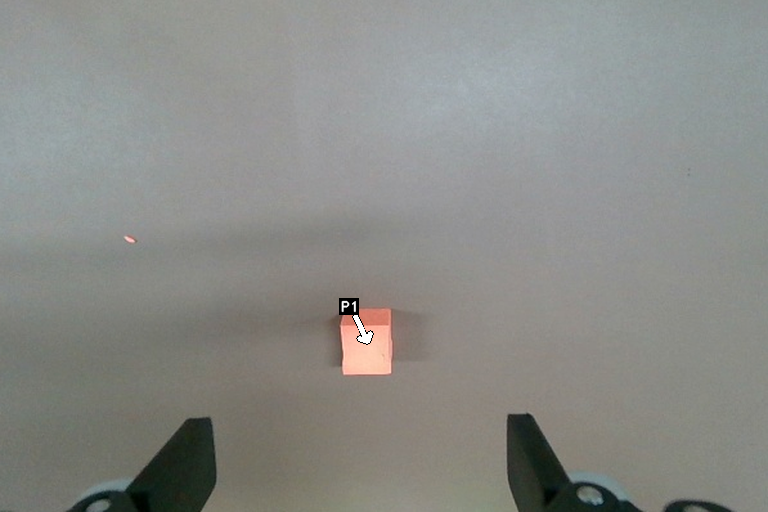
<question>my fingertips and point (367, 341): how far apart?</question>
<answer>About 43.6 centimetres</answer>
